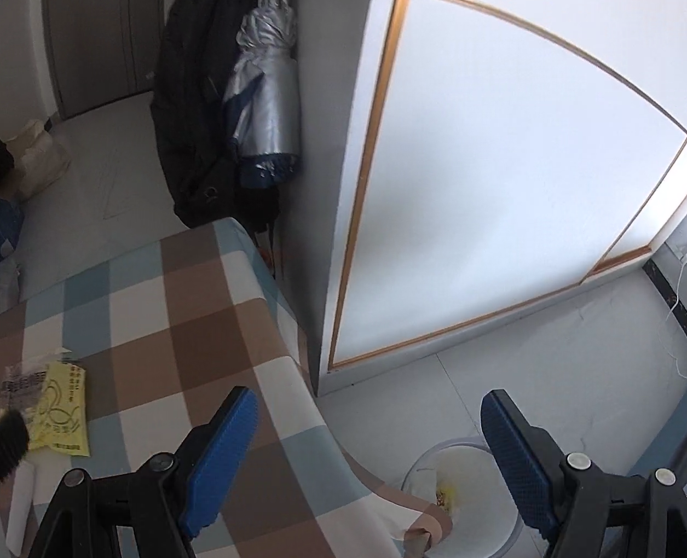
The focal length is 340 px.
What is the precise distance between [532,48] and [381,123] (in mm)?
164

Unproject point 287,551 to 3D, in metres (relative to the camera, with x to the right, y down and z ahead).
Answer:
(-0.043, 0.186, 0.175)

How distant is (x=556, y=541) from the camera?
41 mm

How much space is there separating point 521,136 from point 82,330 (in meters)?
0.49

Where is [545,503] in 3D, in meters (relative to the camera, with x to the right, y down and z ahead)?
(0.046, 0.050, 0.054)

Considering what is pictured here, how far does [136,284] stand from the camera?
0.981ft

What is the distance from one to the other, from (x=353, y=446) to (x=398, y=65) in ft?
2.06

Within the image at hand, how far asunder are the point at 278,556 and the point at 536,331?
0.89 metres

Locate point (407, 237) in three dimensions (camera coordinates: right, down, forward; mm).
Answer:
(72, -47, 374)

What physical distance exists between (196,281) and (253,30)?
26.7cm

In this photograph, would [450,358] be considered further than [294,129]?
Yes

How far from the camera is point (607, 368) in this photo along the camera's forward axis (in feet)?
2.51

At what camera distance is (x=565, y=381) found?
0.73m

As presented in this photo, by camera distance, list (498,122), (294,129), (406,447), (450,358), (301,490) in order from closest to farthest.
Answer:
(301,490) < (498,122) < (294,129) < (406,447) < (450,358)

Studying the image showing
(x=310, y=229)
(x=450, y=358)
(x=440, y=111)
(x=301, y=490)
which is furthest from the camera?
(x=450, y=358)

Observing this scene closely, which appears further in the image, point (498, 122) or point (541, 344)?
point (541, 344)

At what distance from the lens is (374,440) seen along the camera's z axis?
61.5 centimetres

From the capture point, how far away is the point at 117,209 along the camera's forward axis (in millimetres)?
999

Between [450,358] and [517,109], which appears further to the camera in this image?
[450,358]

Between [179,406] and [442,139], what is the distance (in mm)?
318

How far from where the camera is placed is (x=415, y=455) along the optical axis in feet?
1.96

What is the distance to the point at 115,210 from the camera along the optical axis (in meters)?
0.99

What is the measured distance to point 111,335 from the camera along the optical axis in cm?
26.3
